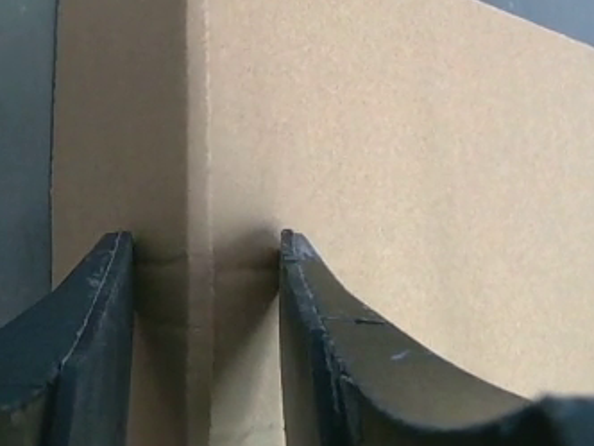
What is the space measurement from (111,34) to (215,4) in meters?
0.031

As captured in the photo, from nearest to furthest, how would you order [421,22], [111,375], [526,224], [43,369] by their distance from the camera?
[43,369] → [111,375] → [421,22] → [526,224]

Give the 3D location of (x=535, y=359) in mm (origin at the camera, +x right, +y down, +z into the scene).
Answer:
(69, 39, 219)

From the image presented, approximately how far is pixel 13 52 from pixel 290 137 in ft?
0.254

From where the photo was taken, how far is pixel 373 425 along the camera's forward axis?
0.067 meters

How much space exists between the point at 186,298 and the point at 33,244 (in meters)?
0.063

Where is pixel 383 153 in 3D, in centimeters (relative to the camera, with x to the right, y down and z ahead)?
(2.0, -1.7, 17.2)

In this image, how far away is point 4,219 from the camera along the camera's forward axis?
0.167 meters

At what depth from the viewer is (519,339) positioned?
0.213 metres

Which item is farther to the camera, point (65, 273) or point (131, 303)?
point (65, 273)

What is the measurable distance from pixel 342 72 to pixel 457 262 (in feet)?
0.203

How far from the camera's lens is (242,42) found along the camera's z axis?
0.466 ft

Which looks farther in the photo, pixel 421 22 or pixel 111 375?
pixel 421 22

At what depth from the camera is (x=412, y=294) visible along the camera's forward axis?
0.585ft

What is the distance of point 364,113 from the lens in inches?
6.57

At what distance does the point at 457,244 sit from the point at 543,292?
47 mm

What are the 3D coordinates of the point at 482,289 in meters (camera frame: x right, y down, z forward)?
(0.049, 0.017, 0.199)

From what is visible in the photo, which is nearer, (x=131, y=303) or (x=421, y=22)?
(x=131, y=303)

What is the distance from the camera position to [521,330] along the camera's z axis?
213 mm

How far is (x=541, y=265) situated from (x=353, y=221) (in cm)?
8.5

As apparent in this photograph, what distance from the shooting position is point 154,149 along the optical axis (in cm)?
13.9

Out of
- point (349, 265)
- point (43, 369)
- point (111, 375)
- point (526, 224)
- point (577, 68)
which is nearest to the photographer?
point (43, 369)

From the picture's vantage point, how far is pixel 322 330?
0.319 ft
